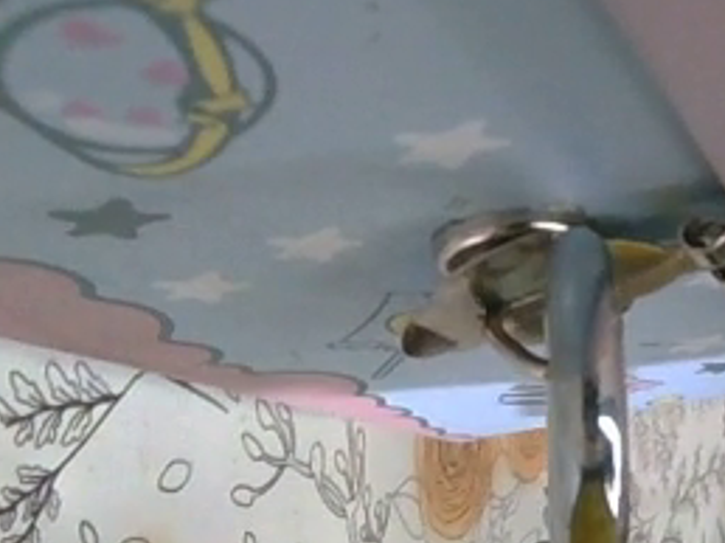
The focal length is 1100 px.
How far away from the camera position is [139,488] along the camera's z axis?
14.9cm

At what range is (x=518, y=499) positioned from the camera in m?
0.261

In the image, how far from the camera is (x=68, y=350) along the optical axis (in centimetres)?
13.6

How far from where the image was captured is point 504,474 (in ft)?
0.828

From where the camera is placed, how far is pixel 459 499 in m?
0.232

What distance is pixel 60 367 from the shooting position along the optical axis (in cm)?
13.7
